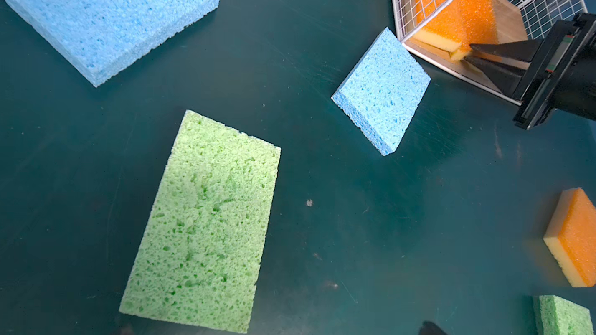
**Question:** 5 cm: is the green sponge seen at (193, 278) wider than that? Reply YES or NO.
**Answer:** YES

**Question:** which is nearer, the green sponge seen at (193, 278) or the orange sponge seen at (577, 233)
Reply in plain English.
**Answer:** Looks like the green sponge.

